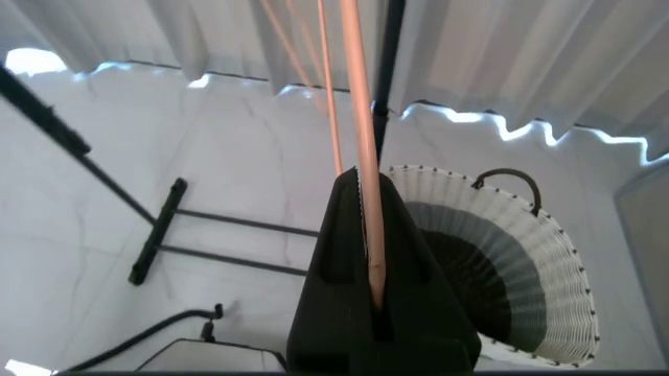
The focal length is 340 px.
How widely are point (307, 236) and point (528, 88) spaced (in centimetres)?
97.8

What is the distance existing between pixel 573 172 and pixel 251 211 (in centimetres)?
125.4

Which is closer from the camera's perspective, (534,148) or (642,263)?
(642,263)

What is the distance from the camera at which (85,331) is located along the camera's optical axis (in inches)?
40.99

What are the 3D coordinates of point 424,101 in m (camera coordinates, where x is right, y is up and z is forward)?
(0.408, 0.385, 1.484)

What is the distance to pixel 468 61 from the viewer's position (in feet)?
4.035

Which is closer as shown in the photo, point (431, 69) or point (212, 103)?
point (431, 69)

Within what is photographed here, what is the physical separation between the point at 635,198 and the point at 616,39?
0.562 metres

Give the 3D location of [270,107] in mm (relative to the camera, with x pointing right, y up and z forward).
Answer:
(-275, 366, 1503)

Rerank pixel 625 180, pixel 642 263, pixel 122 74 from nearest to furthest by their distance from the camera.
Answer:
pixel 642 263, pixel 625 180, pixel 122 74

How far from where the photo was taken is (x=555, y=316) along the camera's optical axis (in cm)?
72.9

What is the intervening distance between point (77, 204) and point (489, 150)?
5.317 ft

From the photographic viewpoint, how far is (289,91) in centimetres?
154.7

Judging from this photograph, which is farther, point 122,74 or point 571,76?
point 122,74

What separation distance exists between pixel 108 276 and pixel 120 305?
119mm

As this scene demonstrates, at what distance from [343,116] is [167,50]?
2.831 ft

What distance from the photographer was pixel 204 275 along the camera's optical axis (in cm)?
113.3

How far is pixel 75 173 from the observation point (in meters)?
1.330

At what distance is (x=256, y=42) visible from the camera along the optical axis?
1415 mm

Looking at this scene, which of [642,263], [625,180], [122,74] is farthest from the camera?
[122,74]

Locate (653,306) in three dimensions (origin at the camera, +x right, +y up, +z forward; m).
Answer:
(1.009, -0.367, 1.045)

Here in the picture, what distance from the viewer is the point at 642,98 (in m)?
1.187

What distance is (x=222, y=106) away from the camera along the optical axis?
1509 mm
